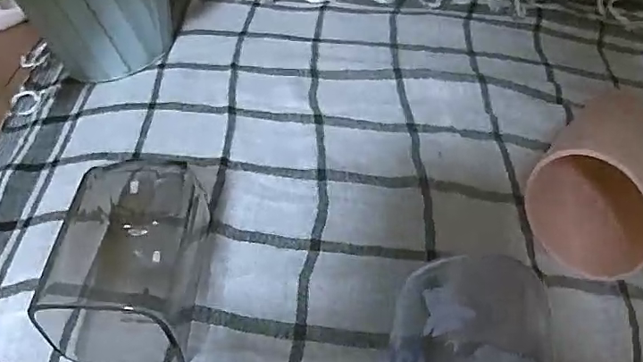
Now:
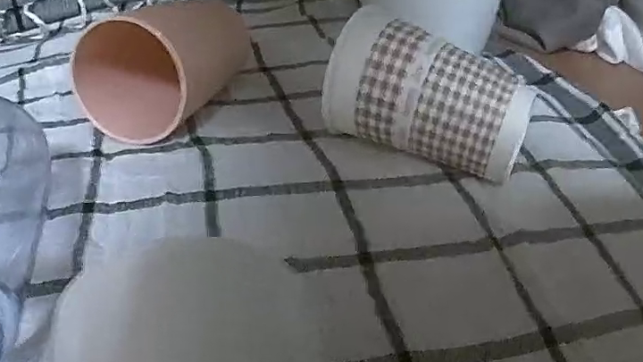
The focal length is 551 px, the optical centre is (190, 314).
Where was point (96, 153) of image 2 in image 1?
[534, 270]
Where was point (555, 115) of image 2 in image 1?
out of view
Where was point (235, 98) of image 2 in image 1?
hidden
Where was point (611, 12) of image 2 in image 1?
out of view
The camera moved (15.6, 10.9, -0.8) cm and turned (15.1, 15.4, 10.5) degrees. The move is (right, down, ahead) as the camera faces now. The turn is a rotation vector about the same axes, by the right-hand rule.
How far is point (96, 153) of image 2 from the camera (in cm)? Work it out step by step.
Match in image 1: (534, 270)
Lens distortion: too large to triangulate
Estimated depth ≈ 28.8 cm
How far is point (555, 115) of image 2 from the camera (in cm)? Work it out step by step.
Match in image 1: out of view, so can't triangulate
Estimated depth ≈ 27.8 cm
